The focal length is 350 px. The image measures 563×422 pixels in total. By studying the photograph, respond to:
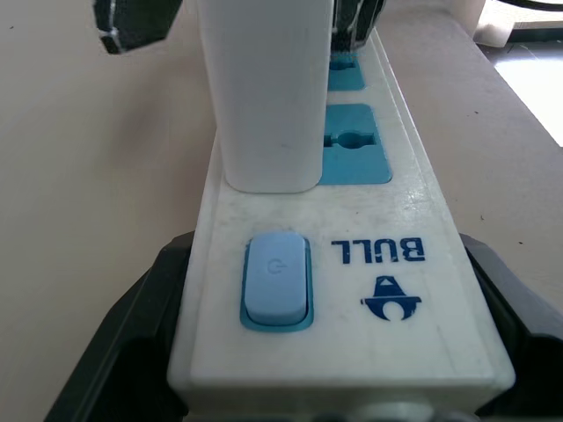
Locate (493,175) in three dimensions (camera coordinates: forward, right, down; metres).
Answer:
(0.134, 0.083, -0.014)

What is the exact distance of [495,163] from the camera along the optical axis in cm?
13.8

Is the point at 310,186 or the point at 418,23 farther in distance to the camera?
the point at 418,23

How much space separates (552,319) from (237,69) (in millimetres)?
73

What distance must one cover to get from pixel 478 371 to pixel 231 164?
0.060 metres

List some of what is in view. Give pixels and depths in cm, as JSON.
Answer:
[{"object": "blue switch", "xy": [277, 279], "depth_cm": 6.3}]

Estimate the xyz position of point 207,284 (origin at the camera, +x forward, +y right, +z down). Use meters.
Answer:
(0.066, -0.014, 0.014)

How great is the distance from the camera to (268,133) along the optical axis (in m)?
0.071

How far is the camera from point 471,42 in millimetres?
207

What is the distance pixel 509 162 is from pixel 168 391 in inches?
5.74

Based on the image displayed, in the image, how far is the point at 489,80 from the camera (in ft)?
0.586

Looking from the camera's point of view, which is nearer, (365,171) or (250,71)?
(250,71)

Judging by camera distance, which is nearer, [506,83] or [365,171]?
[365,171]

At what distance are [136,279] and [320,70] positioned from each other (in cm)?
8.3

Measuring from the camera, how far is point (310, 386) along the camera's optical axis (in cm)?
5.5

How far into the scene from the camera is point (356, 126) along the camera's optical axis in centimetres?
9.5

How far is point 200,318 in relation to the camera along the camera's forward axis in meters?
0.062

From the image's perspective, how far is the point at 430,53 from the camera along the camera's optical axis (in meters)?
0.199
